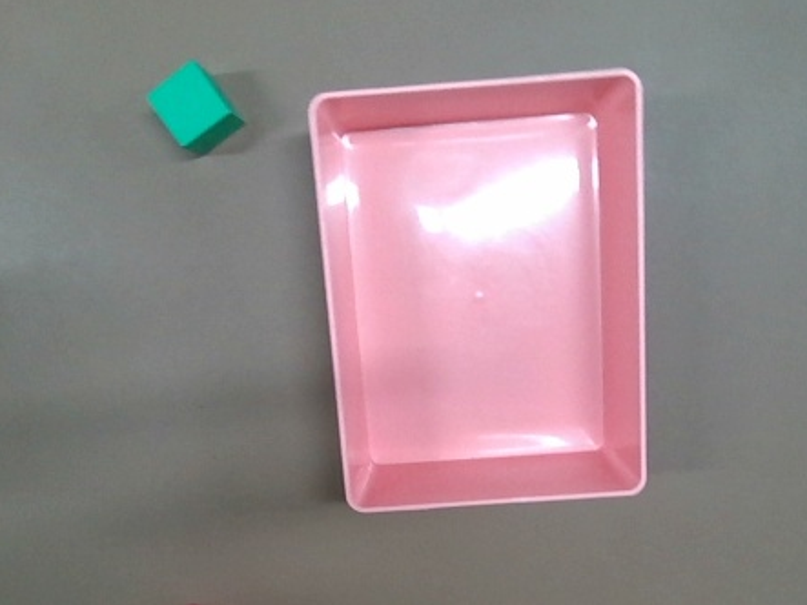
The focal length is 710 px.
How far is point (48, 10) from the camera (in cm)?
58.7
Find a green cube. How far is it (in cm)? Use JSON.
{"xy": [195, 106], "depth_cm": 55.5}
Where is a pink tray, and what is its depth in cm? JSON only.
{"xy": [480, 287], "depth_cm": 62.9}
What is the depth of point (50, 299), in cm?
63.9
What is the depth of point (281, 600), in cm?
69.9
